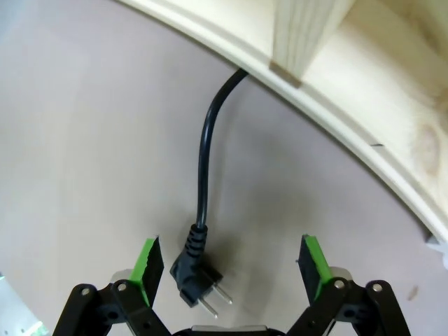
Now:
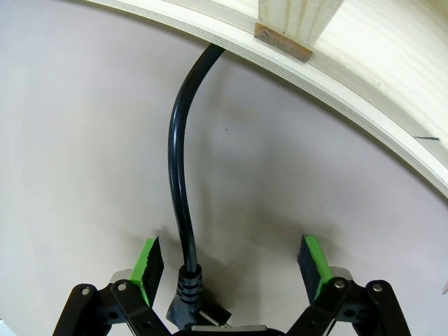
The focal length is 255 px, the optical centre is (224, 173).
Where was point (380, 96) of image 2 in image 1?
[343, 114]
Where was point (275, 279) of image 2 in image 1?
[262, 255]
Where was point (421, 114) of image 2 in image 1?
[372, 128]
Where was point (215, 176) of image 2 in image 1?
[227, 164]
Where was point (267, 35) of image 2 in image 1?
[275, 69]
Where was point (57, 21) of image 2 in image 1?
[115, 23]
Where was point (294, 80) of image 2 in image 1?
[291, 99]
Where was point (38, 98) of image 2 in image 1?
[90, 83]
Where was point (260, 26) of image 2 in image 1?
[272, 62]
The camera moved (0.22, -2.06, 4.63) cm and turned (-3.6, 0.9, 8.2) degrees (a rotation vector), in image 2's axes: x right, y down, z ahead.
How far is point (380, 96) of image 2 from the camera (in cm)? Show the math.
In image 1: (343, 114)
Lens distortion: too large to triangulate
Depth ≈ 7.1 cm
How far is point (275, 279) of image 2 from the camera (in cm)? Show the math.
In image 1: (262, 255)
Lens distortion: too large to triangulate
Depth ≈ 15.3 cm
